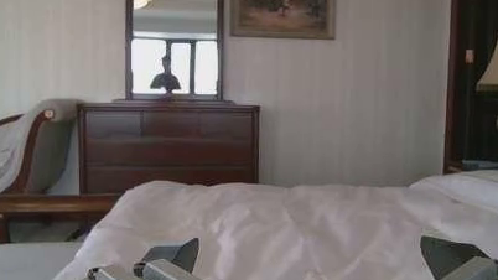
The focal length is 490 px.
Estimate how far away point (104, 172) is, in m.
3.116
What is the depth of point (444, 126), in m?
3.989
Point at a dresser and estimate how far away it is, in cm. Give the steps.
Position in the image: (138, 141)
Edges: (80, 147), (257, 144)
Span in pixels = √((257 - 80)² + (147 - 144)²) = 177 px
Real span ≈ 112.6 cm
Depth = focal length · real span / span in pixels = 490 · 112.6 / 177 = 311.7 cm
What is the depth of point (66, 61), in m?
3.484
